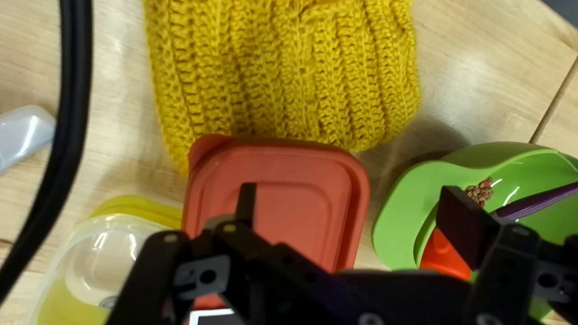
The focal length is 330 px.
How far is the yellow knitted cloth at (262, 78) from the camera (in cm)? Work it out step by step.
True size ~ 19.8 cm
Opposite edges: (153, 89), (416, 64)
Size in pixels = sqrt((416 - 153)**2 + (89 - 64)**2) = 264 px
Depth = focal length * true size / size in pixels = 330 * 19.8 / 264 = 24.8 cm
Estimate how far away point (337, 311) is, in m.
0.071
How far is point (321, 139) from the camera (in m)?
0.263
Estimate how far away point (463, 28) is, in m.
0.289
